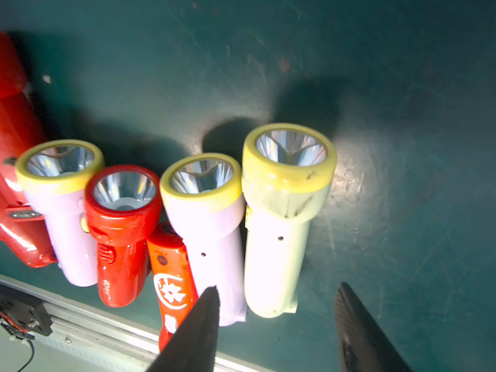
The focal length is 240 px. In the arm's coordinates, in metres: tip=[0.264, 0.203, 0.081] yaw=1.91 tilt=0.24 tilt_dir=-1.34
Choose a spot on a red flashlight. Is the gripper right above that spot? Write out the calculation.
Red flashlight: pixel (121, 192)
Where the gripper would land: (296, 236)
Offset right in the image ≈ -0.119 m
Offset up in the image ≈ 0.004 m
Image right, in the arm's axes = (cos(yaw), sin(yaw)) = (cos(1.91), sin(1.91)) = (-0.333, 0.943)
Image up, in the arm's axes = (-sin(yaw), cos(yaw)) = (-0.943, -0.333)
Move = offset right * image right + offset up * image up = -0.119 * (-0.333, 0.943) + 0.004 * (-0.943, -0.333) = (0.036, -0.114) m
New position = tip + move = (0.264, 0.203) + (0.036, -0.114) = (0.300, 0.089) m
Length of the move = sqrt(0.036^2 + (-0.114)^2) = 0.120 m
Lined up (within 0.02 m)? 0.120 >= 0.02, so no
